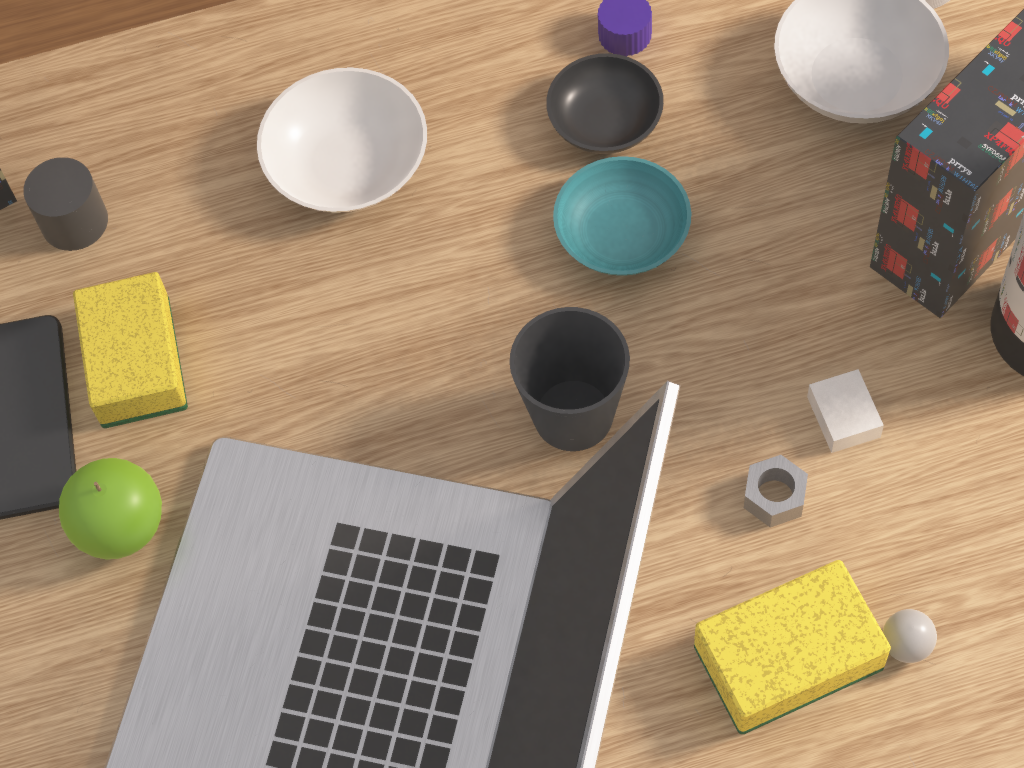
<question>What's the depth to the point at (213, 238) in centimetres? A rough figure will do. Reply in plain English.</question>
<answer>146 cm, roughly.</answer>
<question>Depth reading at the sponge at (129, 350) in centimetres? A rough figure will do. Reply in plain English.</question>
<answer>The depth is 138 cm.</answer>
<question>how far apart the point at (575, 537) and the sponge at (129, 350)
(Unit: centimetres) A rough figure will do. Reply in plain English.</question>
<answer>Around 35 cm.</answer>
<question>Tell me the distance from the viewpoint to the block at (845, 411). (Unit: centimetres) A rough figure will do. Reply in plain English.</question>
<answer>135 cm or so.</answer>
<question>Taking 200 cm as the threshold, is the point at (194, 537) beyond it from the camera? Yes or no?</question>
<answer>no</answer>
<question>Any idea how far the bowl at (622, 215) is from the block at (845, 411) in centimetres? A rough figure will do. Reply in plain English.</question>
<answer>22 cm</answer>
<question>I'd like the distance from the camera to the bowl at (622, 215). (Unit: centimetres) A rough figure will do. Reply in plain English.</question>
<answer>The depth is 144 cm.</answer>
<question>Camera-to-nut at (781, 474) range in centimetres? A rough figure will do. Reply in plain English.</question>
<answer>Close to 134 cm.</answer>
